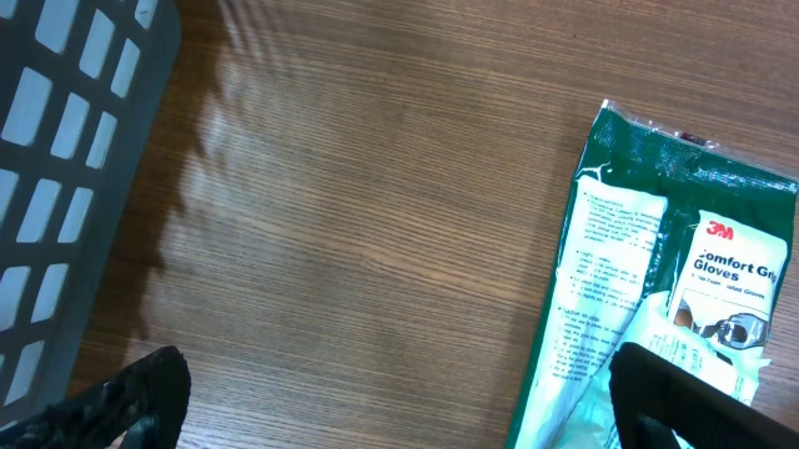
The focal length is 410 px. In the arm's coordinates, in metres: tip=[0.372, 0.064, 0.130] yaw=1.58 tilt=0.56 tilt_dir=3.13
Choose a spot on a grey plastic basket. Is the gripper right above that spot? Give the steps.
Grey plastic basket: at (88, 49)
Where the gripper would land: (395, 308)
Offset right in the image: about -0.128 m
Offset up in the image: about 0.112 m
Image right, in the arm's axes = (cos(yaw), sin(yaw)) = (cos(1.58), sin(1.58)) = (-0.009, 1.000)
Image up, in the arm's axes = (-sin(yaw), cos(yaw)) = (-1.000, -0.009)
Move = offset right * image right + offset up * image up = -0.128 * (-0.009, 1.000) + 0.112 * (-1.000, -0.009) = (-0.111, -0.129) m
Target = tip + move = (0.372, 0.064) + (-0.111, -0.129) = (0.261, -0.065) m
Distance to move = sqrt((-0.111)^2 + (-0.129)^2) = 0.170 m
Lined up (within 0.02 m)? 0.170 >= 0.02, so no
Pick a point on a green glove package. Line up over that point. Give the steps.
Green glove package: at (678, 232)
Where the gripper would land: (395, 308)
Offset right in the image: about 0.162 m
Offset up in the image: about 0.046 m
Image right, in the arm's axes = (cos(yaw), sin(yaw)) = (cos(1.58), sin(1.58)) = (-0.009, 1.000)
Image up, in the arm's axes = (-sin(yaw), cos(yaw)) = (-1.000, -0.009)
Move = offset right * image right + offset up * image up = 0.162 * (-0.009, 1.000) + 0.046 * (-1.000, -0.009) = (-0.047, 0.162) m
Target = tip + move = (0.372, 0.064) + (-0.047, 0.162) = (0.325, 0.226) m
Distance to move = sqrt((-0.047)^2 + 0.162^2) = 0.169 m
Already lined up (within 0.02 m)? 0.169 >= 0.02, so no
